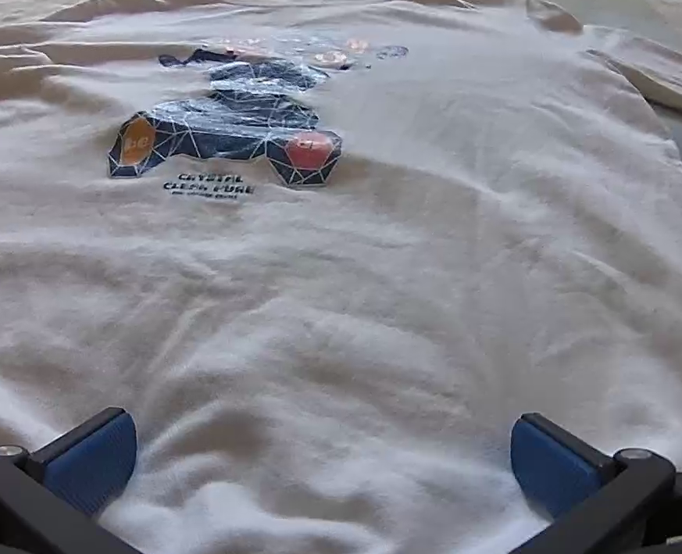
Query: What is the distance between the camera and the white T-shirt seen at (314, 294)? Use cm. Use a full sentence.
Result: Measured from the camera, the white T-shirt seen at (314, 294) is 18.4 cm away.
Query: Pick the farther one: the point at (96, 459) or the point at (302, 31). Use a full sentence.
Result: Between the point at (96, 459) and the point at (302, 31), the one lying at greater depth is the point at (302, 31).
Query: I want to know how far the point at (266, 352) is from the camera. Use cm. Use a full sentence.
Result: From the lens, the point at (266, 352) is about 16.6 cm away.
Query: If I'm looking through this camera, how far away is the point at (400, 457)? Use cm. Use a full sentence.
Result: The estimated depth of the point at (400, 457) from the camera is 14.2 cm.
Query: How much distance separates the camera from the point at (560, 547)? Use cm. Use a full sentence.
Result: The distance from the camera to the point at (560, 547) is 6.4 cm.
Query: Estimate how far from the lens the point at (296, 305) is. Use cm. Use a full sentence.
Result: The camera is separated from the point at (296, 305) by 18.1 cm.
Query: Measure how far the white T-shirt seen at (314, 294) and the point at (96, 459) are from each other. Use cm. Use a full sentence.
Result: The straight-line distance between the white T-shirt seen at (314, 294) and the point at (96, 459) is 9.3 cm.
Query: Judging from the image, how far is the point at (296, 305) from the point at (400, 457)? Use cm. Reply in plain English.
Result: Straight-line distance, the point at (296, 305) to the point at (400, 457): 6.1 cm.
